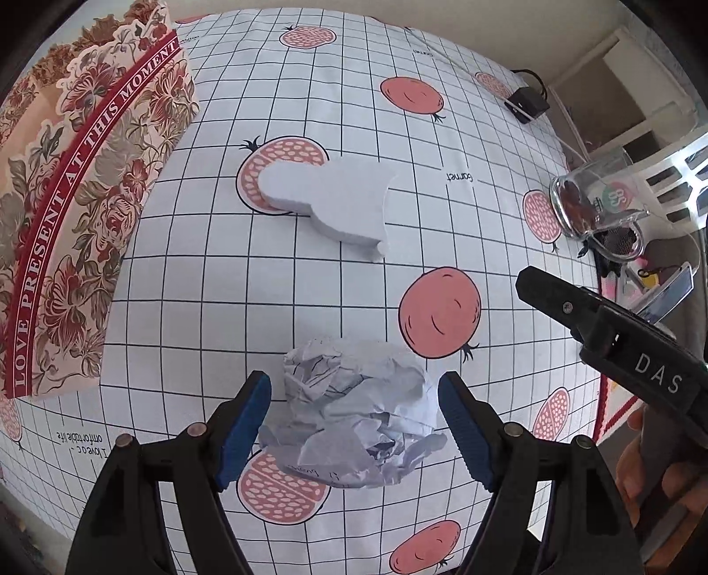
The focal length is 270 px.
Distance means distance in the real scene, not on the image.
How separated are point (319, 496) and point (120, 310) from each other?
18.9 cm

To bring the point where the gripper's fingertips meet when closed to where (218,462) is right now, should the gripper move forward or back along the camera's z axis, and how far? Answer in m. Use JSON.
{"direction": "back", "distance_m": 0.073}

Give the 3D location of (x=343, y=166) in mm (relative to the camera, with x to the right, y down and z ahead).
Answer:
(-7, -95, 175)

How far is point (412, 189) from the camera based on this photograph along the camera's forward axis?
19.8 cm

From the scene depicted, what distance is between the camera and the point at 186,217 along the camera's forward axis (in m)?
0.155

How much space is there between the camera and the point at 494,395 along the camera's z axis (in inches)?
7.70

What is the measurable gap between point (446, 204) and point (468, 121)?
0.426 ft

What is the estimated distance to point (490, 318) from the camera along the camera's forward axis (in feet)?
0.660

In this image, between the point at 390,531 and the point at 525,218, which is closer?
the point at 390,531

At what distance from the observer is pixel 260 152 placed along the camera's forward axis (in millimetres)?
173

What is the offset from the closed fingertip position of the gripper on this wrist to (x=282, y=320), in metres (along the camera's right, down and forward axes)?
(-0.044, -0.023, 0.034)

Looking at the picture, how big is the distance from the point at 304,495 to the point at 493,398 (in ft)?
0.540

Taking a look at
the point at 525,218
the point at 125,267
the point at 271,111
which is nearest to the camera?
the point at 125,267

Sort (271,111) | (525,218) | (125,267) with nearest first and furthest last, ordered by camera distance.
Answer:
1. (125,267)
2. (271,111)
3. (525,218)

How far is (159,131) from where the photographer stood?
0.399 ft

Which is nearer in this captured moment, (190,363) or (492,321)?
(190,363)

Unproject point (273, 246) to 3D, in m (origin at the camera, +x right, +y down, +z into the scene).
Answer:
(-0.051, -0.036, 0.168)

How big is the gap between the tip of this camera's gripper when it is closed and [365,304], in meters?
0.059

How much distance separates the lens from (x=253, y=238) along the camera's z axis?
0.165m

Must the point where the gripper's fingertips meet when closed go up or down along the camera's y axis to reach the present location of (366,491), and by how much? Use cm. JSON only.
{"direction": "down", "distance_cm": 10.0}

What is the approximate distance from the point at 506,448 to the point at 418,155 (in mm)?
222

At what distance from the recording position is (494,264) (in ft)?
0.688

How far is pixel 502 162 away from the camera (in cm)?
23.3

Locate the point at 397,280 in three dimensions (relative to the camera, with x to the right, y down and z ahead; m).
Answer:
(0.030, -0.015, 0.186)

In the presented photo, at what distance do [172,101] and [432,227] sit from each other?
22.0 centimetres

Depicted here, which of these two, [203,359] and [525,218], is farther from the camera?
[525,218]

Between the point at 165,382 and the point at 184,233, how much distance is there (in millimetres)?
100
